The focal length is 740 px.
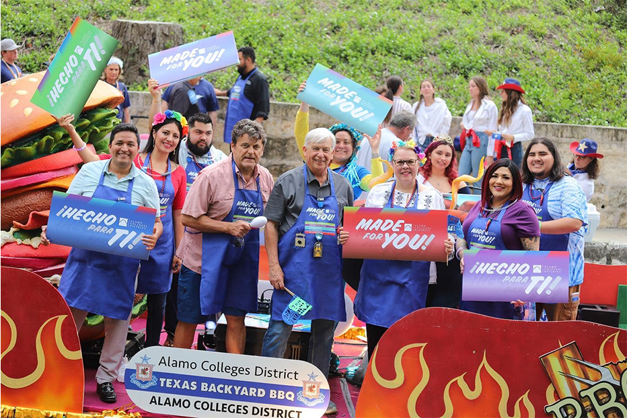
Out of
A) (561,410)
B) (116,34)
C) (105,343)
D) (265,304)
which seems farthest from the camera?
(116,34)

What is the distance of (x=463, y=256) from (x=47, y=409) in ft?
9.27

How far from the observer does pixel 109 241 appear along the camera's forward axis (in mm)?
4977

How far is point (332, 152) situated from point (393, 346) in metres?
1.50

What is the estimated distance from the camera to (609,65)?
1262 cm

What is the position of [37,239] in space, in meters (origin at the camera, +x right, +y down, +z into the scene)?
(-2.18, 0.24, 5.86)

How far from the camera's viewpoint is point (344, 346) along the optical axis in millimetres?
6805

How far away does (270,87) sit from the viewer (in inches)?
472

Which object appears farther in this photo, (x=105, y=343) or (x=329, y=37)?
(x=329, y=37)

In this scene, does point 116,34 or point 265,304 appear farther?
point 116,34

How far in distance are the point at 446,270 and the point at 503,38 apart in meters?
8.63

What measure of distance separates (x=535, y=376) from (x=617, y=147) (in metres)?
6.85

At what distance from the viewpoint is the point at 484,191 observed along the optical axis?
5195mm

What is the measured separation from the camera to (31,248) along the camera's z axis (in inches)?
229

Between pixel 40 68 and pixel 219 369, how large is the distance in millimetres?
9435

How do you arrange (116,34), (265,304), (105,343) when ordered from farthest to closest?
1. (116,34)
2. (265,304)
3. (105,343)

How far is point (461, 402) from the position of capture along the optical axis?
14.5 ft

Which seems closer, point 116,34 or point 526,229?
point 526,229

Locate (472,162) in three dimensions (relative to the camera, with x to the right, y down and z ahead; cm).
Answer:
(206, -60, 963)

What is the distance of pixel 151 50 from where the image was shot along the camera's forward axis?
11.8m

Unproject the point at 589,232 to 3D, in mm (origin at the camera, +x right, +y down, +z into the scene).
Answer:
(3184, 271, 8562)

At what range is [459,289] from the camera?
5.57m

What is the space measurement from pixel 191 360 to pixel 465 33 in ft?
32.9
